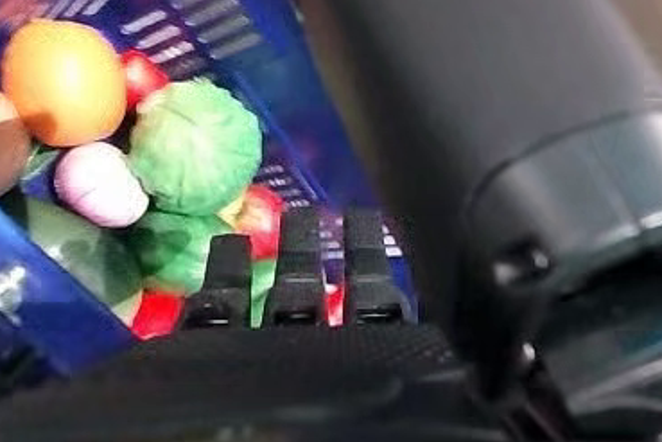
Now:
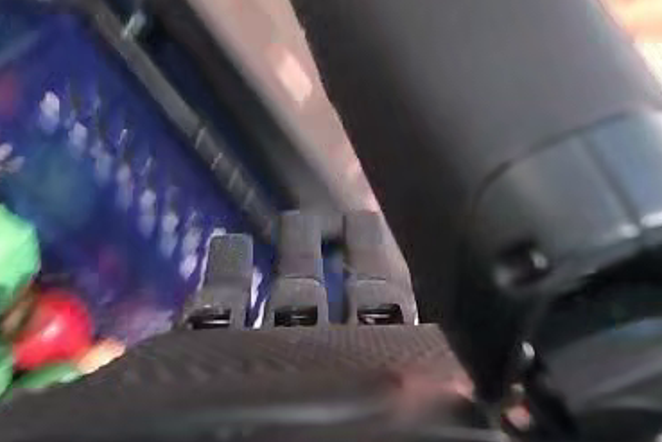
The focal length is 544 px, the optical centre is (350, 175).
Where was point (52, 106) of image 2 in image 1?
out of view
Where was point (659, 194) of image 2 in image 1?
on the gripper
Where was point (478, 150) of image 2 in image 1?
on the gripper
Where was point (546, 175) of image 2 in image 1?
on the gripper
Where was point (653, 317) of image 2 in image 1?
on the gripper
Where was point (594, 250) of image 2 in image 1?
on the gripper
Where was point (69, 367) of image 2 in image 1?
hidden
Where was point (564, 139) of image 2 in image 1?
on the gripper
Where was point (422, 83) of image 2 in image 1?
on the gripper
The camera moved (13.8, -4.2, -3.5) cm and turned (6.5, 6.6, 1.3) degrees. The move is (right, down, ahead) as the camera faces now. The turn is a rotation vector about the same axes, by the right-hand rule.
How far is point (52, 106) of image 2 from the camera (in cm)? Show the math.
In image 1: out of view, so can't triangulate
Depth by eye ≈ 37.5 cm
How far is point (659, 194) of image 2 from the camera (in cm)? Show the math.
In image 1: it moves with the camera, so can't triangulate
Depth by eye ≈ 4.7 cm
